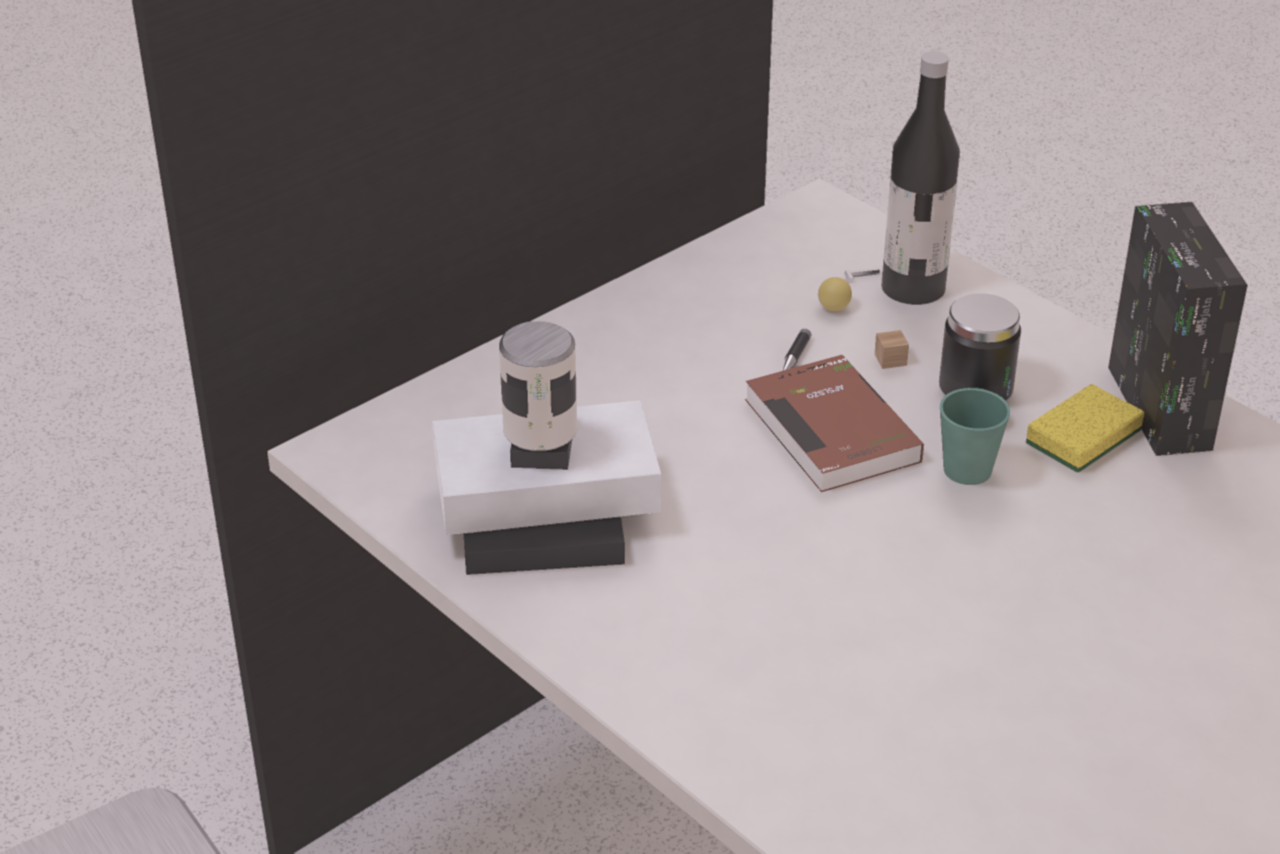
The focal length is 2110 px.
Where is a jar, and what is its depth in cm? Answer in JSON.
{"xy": [980, 345], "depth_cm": 224.6}
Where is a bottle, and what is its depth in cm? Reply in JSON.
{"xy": [922, 194], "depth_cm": 236.8}
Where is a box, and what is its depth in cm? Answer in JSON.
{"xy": [1176, 327], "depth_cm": 214.1}
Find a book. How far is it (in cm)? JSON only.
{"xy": [833, 423], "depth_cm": 223.6}
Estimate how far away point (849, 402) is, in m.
2.266
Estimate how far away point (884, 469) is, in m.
2.209
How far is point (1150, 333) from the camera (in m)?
2.216
